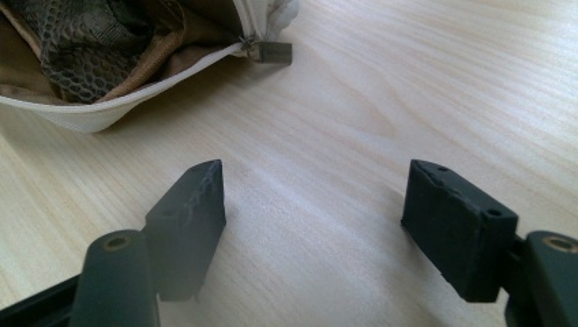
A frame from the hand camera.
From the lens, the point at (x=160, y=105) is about 14 centimetres away.
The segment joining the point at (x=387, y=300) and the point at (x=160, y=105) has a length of 13 centimetres.
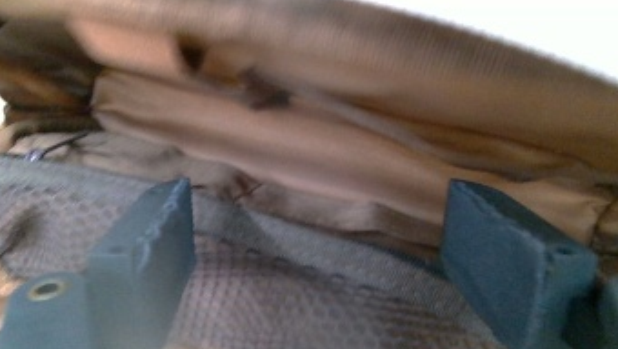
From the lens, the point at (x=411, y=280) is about 11 centimetres away.
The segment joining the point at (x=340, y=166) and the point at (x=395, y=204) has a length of 2 centimetres.
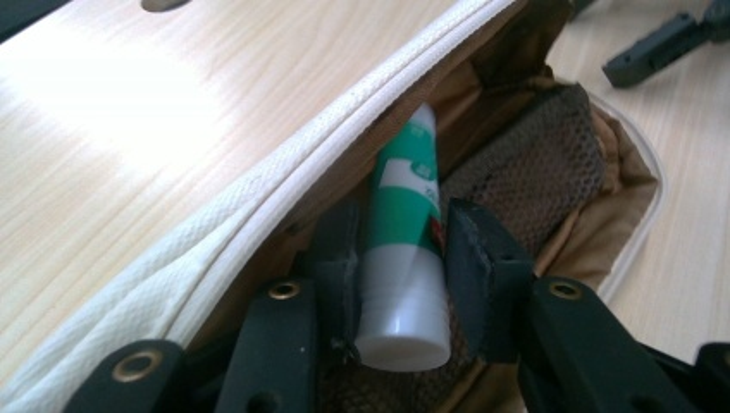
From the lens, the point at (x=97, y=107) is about 25 centimetres away.
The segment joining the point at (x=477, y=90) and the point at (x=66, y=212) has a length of 23 centimetres.
